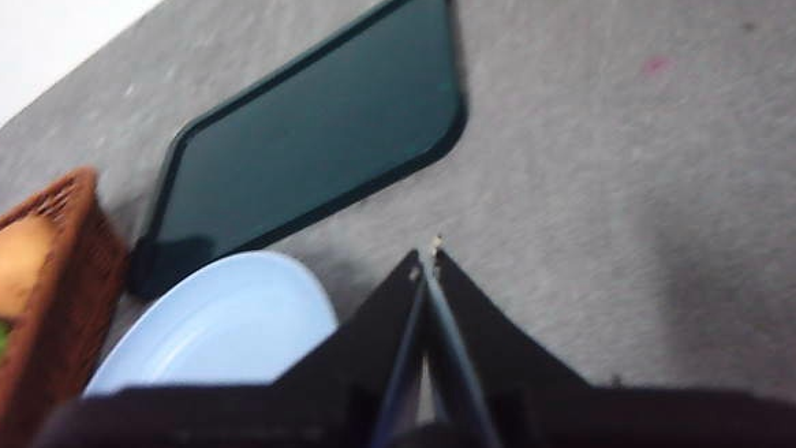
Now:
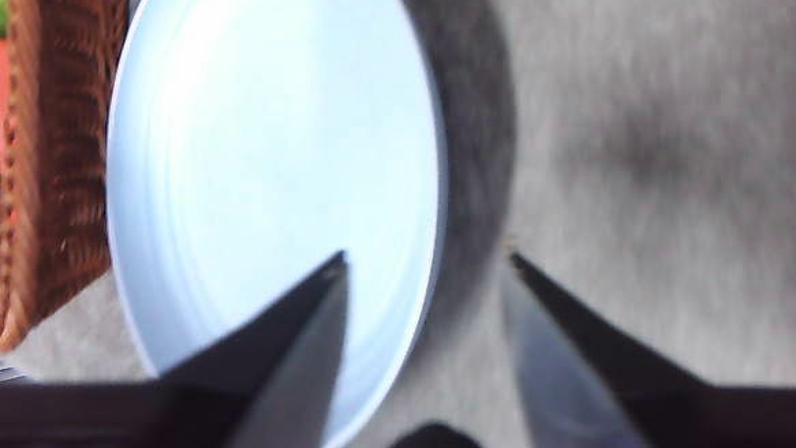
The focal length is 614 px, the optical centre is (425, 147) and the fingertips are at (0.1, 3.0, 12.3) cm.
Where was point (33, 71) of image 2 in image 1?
[8, 398]
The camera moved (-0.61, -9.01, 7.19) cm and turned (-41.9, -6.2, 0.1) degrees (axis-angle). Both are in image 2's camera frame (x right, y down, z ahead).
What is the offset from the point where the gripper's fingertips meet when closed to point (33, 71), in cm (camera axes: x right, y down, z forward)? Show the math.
Same point in image 1: (8, 398)
Lens distortion: small
With the camera's turn undone = (8, 398) rotated by (41.9, 6.2, -0.1) degrees = (106, -73)
Shift in y = -73 − 71 = -144 px
Pixels from centre = -73 − 147 = -220 px
Depth = (focal length × move down − pixels from centre × move ahead) ÷ shift = (614 × (-9.01) − (-220) × 7.19) ÷ (-144) = (-5532.14 − (-1581.8)) ÷ (-144) = -3950.34 ÷ (-144) = 27.4 cm
Right of the camera = (x − centre x) × depth ÷ focal length = (33 − 425) × 27.4 ÷ 614 = -17.5 cm
Down from the camera = (y − centre y) × depth ÷ focal length = (71 − 147) × 27.4 ÷ 614 = -3.4 cm
From the fingertips = (right, down, depth) − fingertips = (-17.5, -3.4, 27.4) − (0.1, 3.0, 12.3) = (-17.6, -6.4, 15.1) cm
If I closed now, would that point be between the fingertips? no
